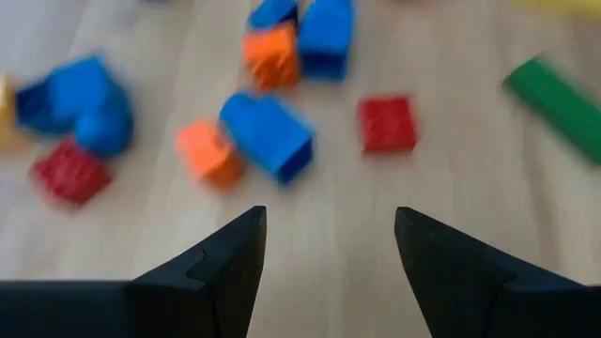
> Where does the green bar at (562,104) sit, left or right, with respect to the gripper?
Right!
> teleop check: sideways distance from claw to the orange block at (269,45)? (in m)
0.031 m to the left, roughly.
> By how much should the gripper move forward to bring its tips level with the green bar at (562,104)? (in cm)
Close to 8.8 cm.
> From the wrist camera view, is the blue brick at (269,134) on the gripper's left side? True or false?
true
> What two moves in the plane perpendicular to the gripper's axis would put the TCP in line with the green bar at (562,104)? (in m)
You'd move 0.145 m to the right and 0.032 m up.
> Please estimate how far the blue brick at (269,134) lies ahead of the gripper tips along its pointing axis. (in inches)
About 2.7 in, forward only.
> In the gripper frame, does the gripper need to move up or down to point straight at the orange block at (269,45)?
It's up in the gripper's frame.
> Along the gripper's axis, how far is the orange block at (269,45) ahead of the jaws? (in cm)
Something like 10.7 cm.
